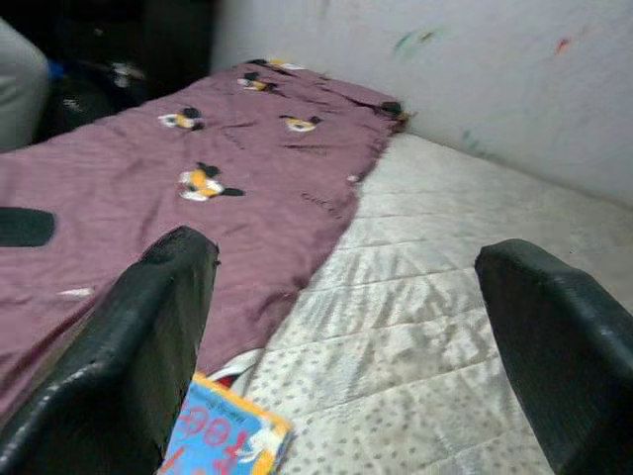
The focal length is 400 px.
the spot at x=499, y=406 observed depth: 54 cm
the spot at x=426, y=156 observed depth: 125 cm
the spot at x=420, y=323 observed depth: 64 cm
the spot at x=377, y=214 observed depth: 89 cm
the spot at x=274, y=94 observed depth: 127 cm
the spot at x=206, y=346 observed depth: 49 cm
